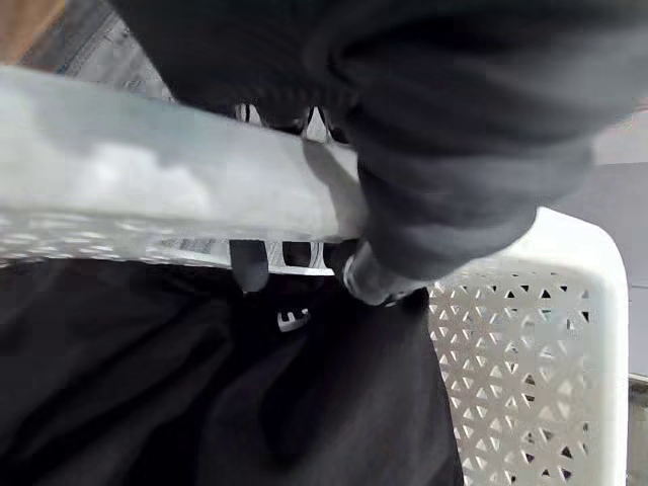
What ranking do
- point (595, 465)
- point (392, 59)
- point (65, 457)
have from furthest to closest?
point (595, 465), point (65, 457), point (392, 59)

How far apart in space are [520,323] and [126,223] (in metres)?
0.185

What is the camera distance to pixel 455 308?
0.650 feet

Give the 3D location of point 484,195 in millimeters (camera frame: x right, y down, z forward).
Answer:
(26, -10, 52)

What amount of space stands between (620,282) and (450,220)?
0.143 meters

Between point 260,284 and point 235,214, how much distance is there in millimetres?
64

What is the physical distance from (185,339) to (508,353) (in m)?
0.174

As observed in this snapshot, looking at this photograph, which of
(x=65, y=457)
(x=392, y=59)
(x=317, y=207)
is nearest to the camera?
(x=392, y=59)

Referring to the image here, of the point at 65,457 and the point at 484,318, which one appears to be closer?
the point at 65,457

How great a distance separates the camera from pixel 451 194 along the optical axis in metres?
0.053

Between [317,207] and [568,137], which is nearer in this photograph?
[568,137]

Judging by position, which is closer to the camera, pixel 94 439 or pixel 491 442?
pixel 94 439

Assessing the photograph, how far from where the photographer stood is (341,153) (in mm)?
78

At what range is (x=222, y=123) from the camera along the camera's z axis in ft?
0.218

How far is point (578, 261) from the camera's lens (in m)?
0.134

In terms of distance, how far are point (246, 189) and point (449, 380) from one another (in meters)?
0.193

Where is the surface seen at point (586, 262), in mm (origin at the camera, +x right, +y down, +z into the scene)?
(114, 4, 136)

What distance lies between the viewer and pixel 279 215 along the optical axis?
0.243ft

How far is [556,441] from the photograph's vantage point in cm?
15.5

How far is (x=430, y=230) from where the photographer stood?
6.2cm

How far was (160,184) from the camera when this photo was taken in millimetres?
61

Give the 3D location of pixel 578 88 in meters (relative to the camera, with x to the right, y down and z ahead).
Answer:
(0.033, -0.022, 0.041)
